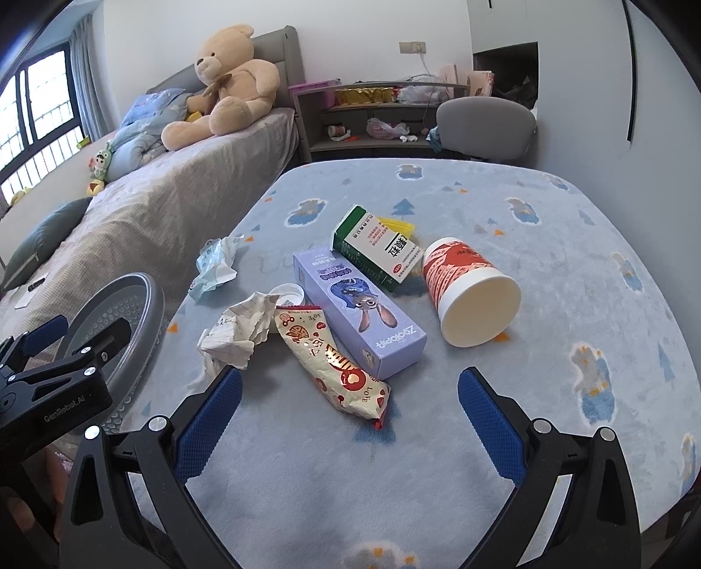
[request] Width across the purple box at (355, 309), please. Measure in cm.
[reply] Best guess: 5.1 centimeters.
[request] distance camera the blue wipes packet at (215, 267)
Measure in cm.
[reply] I'd estimate 27.0 centimeters.
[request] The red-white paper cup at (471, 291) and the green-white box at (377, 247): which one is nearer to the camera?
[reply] Going with the red-white paper cup.
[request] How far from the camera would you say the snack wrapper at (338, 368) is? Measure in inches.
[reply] Approximately 6.8 inches.
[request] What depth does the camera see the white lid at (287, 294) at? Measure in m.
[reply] Close to 0.276 meters.
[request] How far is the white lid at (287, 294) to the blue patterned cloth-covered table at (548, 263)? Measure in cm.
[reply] They're about 31.2 centimeters apart.
